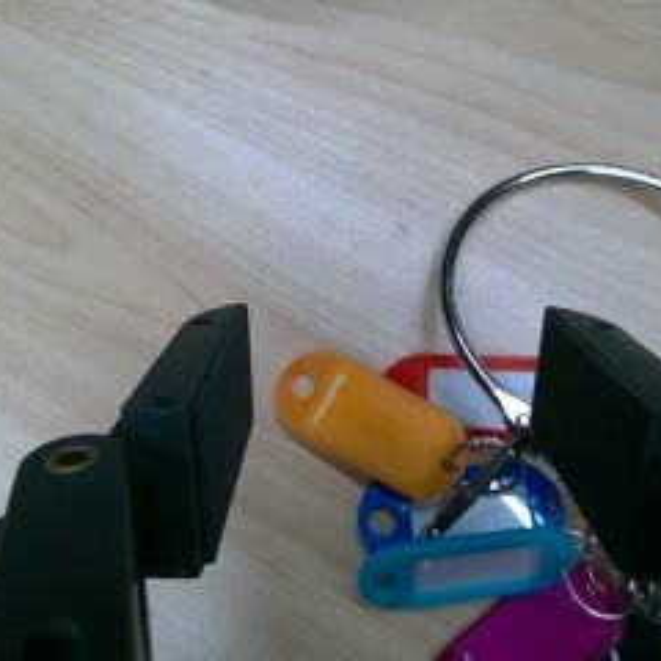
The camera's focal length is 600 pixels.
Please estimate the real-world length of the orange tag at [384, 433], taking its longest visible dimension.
around 1.9 in
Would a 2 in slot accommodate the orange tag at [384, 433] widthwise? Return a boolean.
true
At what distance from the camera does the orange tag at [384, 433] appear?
around 5.4 in
